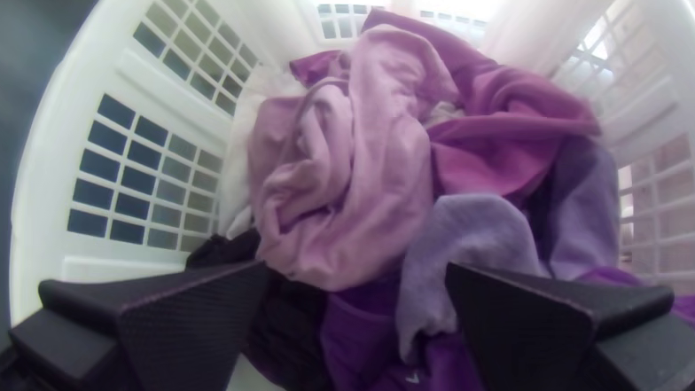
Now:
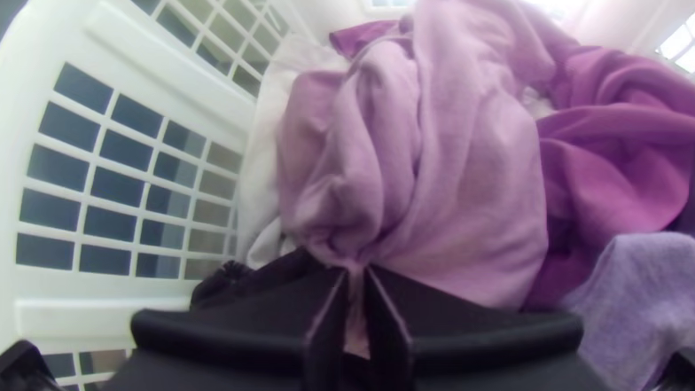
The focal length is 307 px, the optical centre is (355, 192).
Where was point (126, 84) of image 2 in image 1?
[144, 109]
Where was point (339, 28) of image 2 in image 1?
[296, 58]
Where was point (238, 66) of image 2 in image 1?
[219, 93]
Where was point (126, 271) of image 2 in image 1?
[141, 241]
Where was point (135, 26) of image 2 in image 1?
[148, 66]
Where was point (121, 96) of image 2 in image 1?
[140, 117]
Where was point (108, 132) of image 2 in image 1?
[132, 142]
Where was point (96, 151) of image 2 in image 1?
[124, 155]
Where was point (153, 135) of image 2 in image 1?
[162, 144]
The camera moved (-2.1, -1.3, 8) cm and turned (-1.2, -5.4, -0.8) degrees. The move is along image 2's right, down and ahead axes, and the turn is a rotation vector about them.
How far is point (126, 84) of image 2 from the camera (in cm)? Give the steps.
Match in image 1: (144, 109)
Lens distortion: too large to triangulate
Estimated depth ≈ 12.3 cm
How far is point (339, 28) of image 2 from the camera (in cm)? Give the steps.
Match in image 1: (296, 58)
Lens distortion: too large to triangulate
Estimated depth ≈ 27.6 cm
